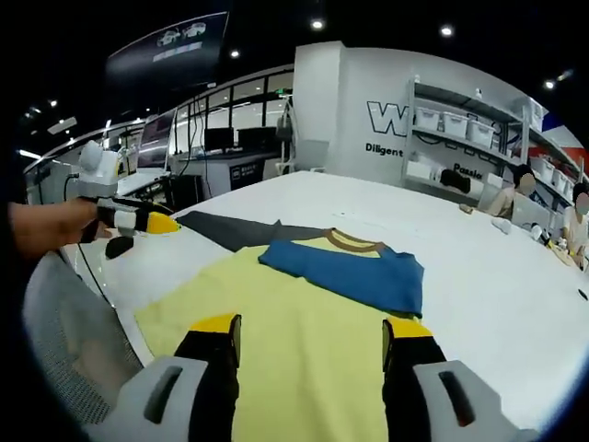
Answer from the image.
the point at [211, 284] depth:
284mm
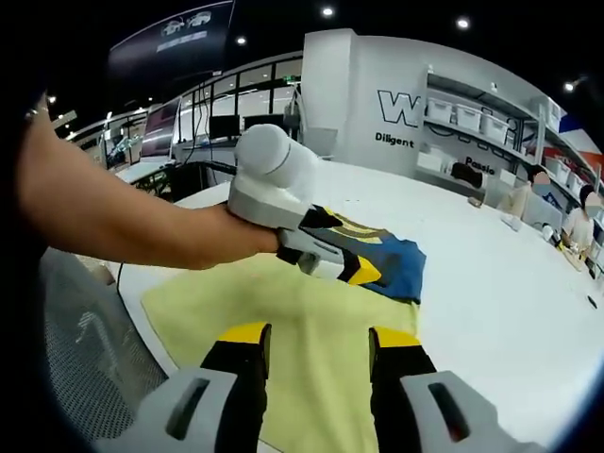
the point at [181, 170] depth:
2124mm
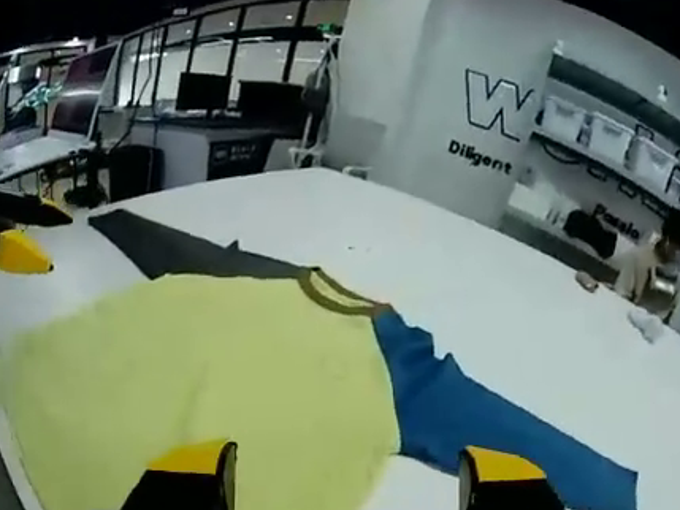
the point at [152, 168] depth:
2247mm
